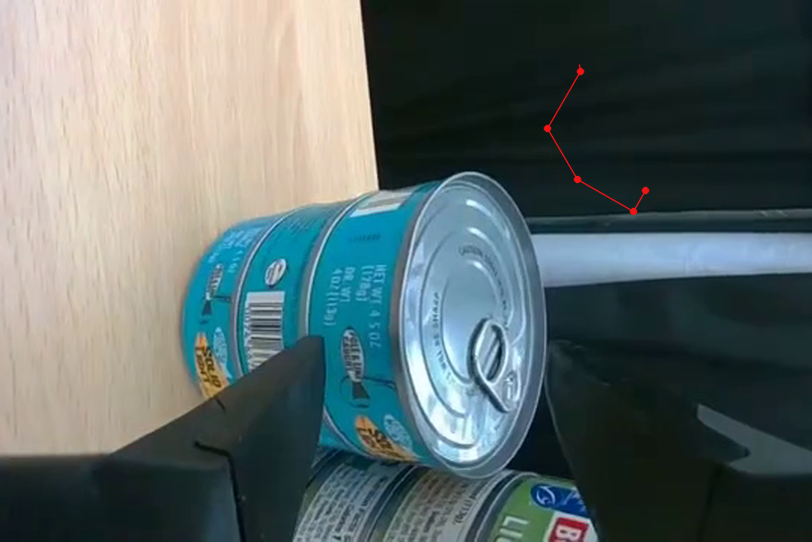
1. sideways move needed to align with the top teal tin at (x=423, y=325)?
0.4 centimeters left
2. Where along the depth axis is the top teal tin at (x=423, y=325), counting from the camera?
about 11.7 centimeters
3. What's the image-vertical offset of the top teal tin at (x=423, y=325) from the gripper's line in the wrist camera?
0.3 centimeters up
